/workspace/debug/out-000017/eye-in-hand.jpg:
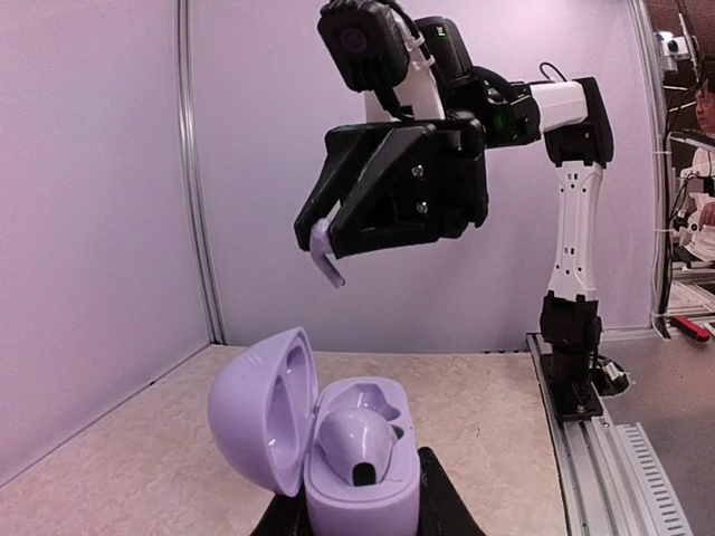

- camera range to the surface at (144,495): 38 cm
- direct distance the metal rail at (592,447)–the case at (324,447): 47 cm
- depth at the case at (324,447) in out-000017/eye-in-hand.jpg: 7 cm
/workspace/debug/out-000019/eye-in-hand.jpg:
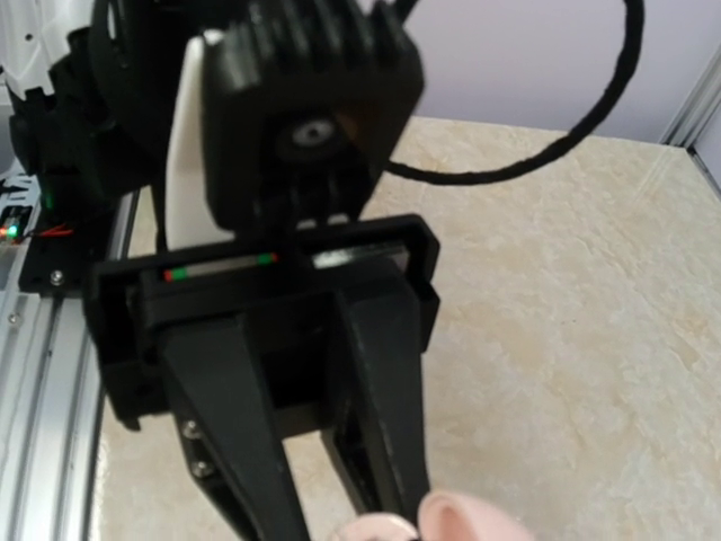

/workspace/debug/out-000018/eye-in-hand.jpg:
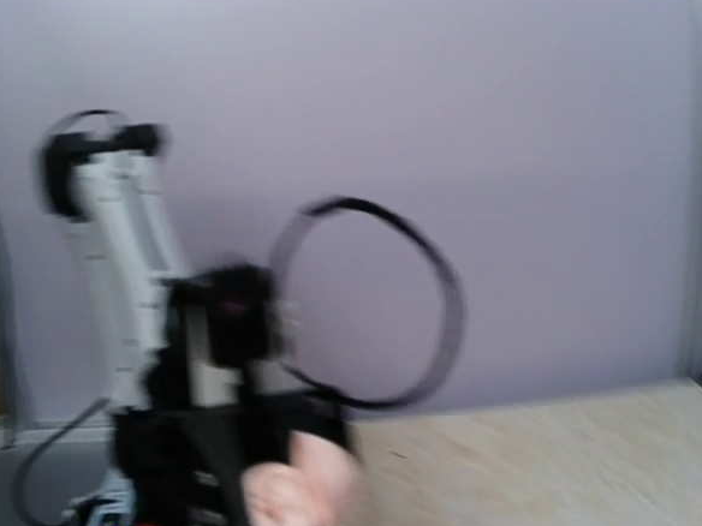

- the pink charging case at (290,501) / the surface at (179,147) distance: 61 cm
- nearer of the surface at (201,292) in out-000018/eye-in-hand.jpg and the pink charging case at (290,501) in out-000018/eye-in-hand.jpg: the pink charging case at (290,501) in out-000018/eye-in-hand.jpg
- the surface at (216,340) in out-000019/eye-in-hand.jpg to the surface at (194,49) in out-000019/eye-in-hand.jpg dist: 6 cm
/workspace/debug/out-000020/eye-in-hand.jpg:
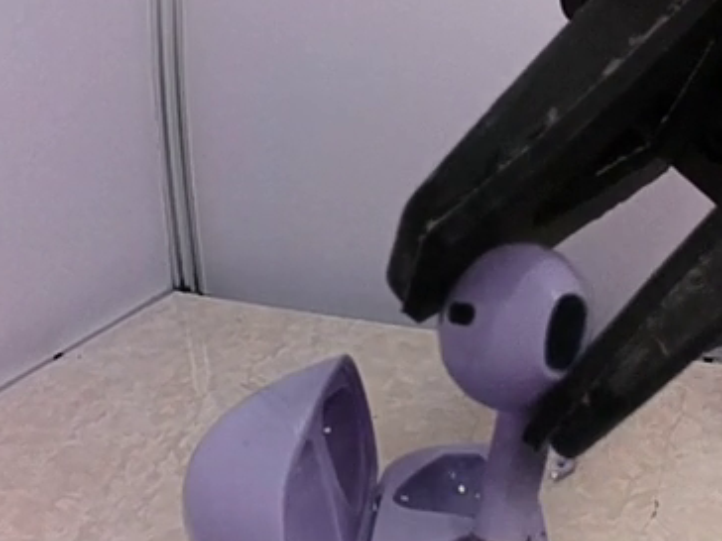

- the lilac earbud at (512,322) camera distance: 6 cm
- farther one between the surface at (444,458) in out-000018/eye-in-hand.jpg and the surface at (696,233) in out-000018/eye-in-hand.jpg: the surface at (696,233) in out-000018/eye-in-hand.jpg
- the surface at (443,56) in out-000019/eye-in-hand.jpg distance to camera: 67 cm
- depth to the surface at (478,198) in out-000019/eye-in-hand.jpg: 59 cm
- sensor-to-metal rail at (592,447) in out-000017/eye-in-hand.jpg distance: 39 cm
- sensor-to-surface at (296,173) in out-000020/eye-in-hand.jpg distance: 86 cm
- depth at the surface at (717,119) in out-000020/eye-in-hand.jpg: 11 cm
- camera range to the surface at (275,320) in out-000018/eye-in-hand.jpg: 29 cm
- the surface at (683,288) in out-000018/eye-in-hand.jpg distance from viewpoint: 88 cm
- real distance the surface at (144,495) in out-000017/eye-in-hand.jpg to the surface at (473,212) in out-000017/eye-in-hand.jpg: 48 cm
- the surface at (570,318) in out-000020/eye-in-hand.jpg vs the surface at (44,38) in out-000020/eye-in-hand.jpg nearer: the surface at (570,318) in out-000020/eye-in-hand.jpg
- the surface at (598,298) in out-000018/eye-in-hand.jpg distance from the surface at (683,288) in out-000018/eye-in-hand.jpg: 15 cm
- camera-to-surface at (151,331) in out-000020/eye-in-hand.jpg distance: 78 cm
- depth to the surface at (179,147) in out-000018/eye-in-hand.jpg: 74 cm
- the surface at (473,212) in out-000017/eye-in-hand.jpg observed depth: 22 cm
